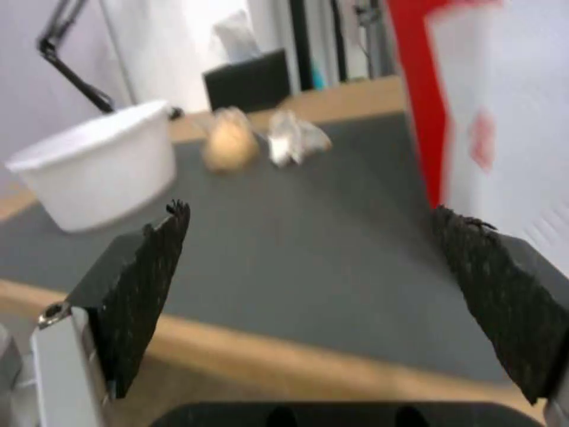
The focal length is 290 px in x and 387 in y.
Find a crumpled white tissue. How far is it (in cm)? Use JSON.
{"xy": [294, 138], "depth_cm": 42.2}
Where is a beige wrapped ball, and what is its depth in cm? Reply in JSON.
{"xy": [230, 143], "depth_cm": 44.7}
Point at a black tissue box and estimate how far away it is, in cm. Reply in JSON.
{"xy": [249, 83], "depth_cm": 73.5}
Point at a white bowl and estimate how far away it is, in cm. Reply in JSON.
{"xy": [98, 172], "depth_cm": 38.4}
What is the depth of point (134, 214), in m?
0.427
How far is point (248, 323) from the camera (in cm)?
22.5
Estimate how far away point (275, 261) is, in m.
0.273
